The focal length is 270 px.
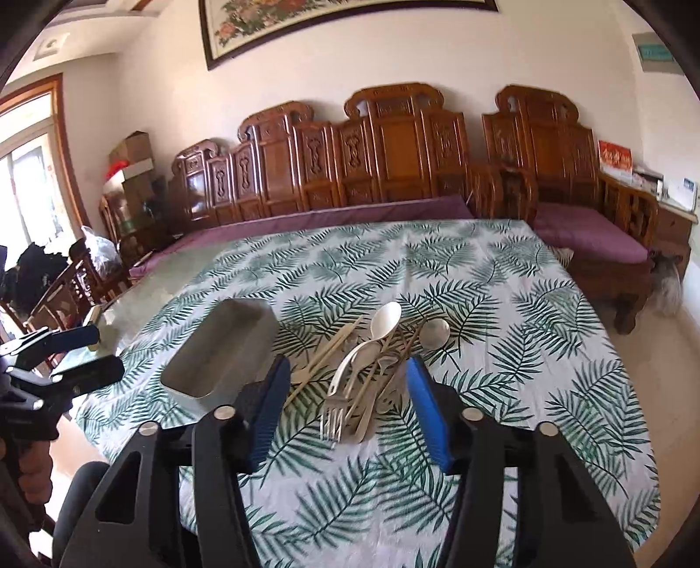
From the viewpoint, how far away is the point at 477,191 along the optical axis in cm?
95.1

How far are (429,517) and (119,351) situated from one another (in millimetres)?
693

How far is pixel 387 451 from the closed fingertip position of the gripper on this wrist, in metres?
0.172

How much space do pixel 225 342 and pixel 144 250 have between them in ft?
5.576

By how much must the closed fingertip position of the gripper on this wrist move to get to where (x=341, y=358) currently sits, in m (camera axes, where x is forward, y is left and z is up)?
(0.237, 0.011, -0.052)

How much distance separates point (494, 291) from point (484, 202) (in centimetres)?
58.4

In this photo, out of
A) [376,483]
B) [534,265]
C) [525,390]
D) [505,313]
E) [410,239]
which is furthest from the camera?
[410,239]

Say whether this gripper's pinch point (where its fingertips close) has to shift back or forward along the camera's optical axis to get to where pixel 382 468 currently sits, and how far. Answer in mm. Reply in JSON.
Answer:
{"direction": "forward", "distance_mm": 97}

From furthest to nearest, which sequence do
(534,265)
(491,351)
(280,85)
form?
(280,85) > (534,265) > (491,351)

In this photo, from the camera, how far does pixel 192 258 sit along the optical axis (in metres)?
0.857

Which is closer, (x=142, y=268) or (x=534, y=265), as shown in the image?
(x=534, y=265)

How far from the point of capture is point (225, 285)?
61.8 centimetres

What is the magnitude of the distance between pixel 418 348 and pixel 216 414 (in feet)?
1.026

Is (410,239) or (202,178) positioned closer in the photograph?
(410,239)

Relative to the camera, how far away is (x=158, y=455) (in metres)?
0.055

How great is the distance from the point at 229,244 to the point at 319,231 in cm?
34.9

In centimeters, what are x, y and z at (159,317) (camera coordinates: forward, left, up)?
(55.9, 47.7, -5.7)

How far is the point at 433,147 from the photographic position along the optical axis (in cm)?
114.5

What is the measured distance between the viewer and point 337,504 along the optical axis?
0.200m

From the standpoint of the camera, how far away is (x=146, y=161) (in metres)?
1.471

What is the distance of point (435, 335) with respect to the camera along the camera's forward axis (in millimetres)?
350

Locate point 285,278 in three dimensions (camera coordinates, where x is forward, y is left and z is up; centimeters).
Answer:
(58.7, 14.0, 3.7)

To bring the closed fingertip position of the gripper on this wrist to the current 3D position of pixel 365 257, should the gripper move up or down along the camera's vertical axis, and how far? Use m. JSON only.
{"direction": "up", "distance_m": 0.122}

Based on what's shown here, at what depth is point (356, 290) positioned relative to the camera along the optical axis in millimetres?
497

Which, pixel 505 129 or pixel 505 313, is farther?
pixel 505 129

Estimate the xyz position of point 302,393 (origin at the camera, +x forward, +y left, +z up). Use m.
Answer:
(0.326, 0.058, -0.125)

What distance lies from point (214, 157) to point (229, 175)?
0.203 meters
